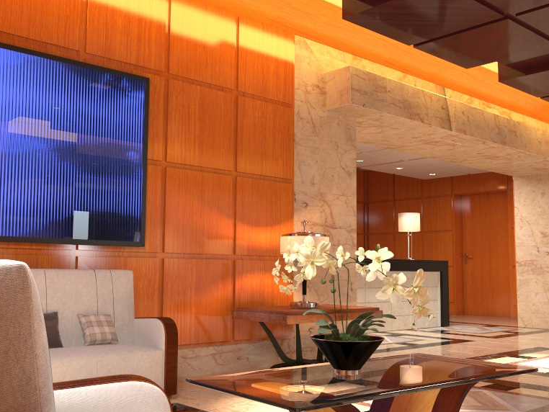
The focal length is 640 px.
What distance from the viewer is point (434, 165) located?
1203cm

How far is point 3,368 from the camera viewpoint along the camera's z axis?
1397 millimetres

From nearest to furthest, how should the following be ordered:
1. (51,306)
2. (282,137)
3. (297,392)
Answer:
(297,392) → (51,306) → (282,137)

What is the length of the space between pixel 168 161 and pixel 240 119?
3.17ft

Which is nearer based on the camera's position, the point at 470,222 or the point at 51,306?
the point at 51,306

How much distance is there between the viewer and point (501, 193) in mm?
13933

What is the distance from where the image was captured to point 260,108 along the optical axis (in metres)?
6.40

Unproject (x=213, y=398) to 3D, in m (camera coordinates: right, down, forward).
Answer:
(-0.45, 1.42, 4.70)

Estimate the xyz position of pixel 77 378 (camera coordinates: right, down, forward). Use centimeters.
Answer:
(-128, 112, 412)

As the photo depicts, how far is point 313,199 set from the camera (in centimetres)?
691

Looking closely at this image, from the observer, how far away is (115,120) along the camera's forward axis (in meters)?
5.23

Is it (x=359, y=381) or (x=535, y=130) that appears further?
(x=535, y=130)

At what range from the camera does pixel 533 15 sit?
19.2 feet

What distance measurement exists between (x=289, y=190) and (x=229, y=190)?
79cm

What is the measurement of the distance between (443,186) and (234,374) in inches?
493

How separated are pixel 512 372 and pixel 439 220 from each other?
11912 millimetres

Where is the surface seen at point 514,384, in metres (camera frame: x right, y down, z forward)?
(2.05, 1.52, 5.51)

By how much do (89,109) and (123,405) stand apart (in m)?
3.52

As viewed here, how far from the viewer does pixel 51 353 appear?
13.6 ft

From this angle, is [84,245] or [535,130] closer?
[84,245]

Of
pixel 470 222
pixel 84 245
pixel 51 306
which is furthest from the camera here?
pixel 470 222

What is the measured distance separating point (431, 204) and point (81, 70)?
36.3ft

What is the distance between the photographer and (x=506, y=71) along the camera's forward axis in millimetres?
7831
